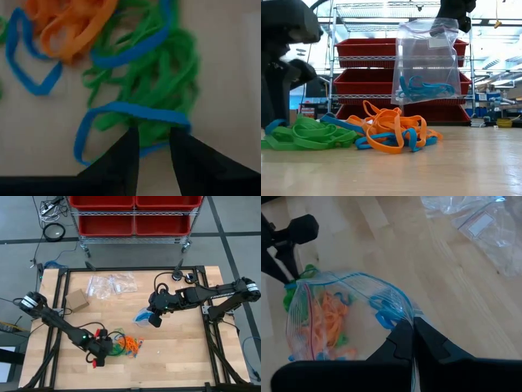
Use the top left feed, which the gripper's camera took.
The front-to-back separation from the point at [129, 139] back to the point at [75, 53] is 0.05 metres.
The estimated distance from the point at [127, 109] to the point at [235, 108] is 0.08 metres.
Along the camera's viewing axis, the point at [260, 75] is 0.13 metres out.
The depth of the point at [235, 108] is 0.13 metres.
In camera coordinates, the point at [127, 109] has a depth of 0.12 metres.
